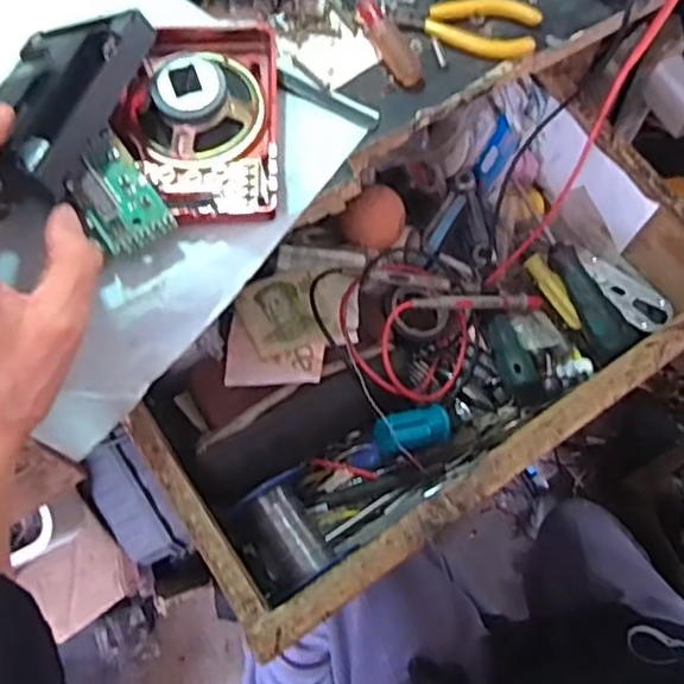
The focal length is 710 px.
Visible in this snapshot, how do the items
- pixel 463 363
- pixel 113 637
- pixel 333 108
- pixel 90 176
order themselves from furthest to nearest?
pixel 113 637, pixel 463 363, pixel 333 108, pixel 90 176

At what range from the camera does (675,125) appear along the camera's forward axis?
0.59 metres

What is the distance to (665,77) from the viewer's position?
0.57 m

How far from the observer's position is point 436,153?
57.5 cm

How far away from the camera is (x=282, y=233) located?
14.80 inches

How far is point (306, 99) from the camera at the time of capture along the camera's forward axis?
1.325 ft

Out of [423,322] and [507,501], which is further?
[507,501]

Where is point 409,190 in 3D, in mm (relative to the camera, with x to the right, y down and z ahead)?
(53, -121, 562)

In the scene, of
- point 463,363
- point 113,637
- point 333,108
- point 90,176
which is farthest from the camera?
point 113,637

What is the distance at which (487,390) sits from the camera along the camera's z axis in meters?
0.53

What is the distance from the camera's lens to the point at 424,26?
426 mm

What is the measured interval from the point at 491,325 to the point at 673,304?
13.9cm

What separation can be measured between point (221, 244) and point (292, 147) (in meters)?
0.07

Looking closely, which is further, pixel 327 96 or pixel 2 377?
pixel 327 96

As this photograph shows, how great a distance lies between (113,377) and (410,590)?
34.3 centimetres

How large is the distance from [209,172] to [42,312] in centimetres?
12.6

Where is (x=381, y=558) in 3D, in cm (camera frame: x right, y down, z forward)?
(2.2, 12.0, 39.2)

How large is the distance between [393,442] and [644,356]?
167 millimetres

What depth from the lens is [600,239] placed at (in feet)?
1.82

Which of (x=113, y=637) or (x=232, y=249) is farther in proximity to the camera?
(x=113, y=637)

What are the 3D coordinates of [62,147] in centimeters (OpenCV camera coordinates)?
(-12.9, -9.0, 32.7)

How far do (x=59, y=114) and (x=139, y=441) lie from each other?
0.607 feet

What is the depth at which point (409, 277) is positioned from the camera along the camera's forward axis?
51.6 centimetres
